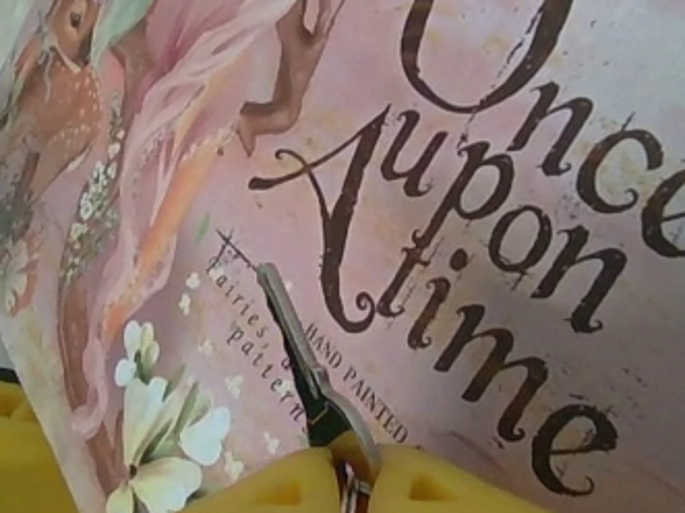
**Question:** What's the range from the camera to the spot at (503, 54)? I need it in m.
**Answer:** approximately 0.105 meters

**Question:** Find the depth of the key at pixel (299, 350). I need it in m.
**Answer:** approximately 0.115 meters

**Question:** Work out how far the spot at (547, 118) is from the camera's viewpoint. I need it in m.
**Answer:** approximately 0.099 meters

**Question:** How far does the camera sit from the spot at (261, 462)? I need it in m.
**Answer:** approximately 0.121 meters

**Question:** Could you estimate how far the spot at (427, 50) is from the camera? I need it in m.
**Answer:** approximately 0.114 meters

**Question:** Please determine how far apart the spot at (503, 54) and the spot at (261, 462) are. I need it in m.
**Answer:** approximately 0.067 meters

